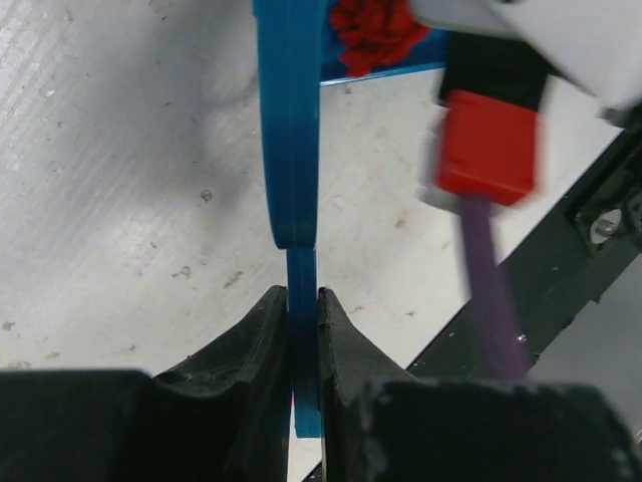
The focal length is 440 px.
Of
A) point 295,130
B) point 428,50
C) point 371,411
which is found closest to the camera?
point 371,411

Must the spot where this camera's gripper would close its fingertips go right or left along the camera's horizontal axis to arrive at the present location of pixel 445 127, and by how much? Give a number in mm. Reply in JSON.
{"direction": "right", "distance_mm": 29}

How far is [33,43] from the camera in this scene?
0.450 ft

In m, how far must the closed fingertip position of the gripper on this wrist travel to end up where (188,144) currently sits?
0.077

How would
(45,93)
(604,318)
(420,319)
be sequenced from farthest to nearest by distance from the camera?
(604,318)
(420,319)
(45,93)

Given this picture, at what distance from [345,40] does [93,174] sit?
107 mm

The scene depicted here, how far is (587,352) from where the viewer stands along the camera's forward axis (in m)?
0.425

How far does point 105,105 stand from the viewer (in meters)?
0.154

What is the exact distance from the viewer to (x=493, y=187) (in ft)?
0.257

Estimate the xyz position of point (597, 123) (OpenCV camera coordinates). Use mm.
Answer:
(177, -76, 277)

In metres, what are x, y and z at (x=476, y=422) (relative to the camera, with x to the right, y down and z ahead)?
(0.011, 0.013, 0.031)

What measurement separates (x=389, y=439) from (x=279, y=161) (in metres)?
0.059

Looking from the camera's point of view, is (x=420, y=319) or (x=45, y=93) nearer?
(x=45, y=93)

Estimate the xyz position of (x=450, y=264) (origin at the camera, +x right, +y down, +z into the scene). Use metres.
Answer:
(0.082, 0.015, 0.276)

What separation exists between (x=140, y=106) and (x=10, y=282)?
0.085 meters

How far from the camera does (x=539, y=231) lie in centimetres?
30.2

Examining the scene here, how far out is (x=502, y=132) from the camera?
81 mm

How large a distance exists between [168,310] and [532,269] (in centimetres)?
25.5

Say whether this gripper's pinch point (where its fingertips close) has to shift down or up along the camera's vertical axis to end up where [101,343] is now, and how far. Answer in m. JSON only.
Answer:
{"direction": "down", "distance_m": 0.028}

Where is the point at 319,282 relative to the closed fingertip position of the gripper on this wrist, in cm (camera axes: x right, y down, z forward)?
(0.5, 0.4, 8.5)

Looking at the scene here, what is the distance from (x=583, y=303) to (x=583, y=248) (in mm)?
66

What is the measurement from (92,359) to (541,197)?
27.8 centimetres

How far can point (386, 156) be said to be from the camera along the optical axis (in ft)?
0.711

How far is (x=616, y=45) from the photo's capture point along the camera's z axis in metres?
0.071

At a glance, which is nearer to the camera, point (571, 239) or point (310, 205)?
point (310, 205)

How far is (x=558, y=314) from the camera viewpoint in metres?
0.363
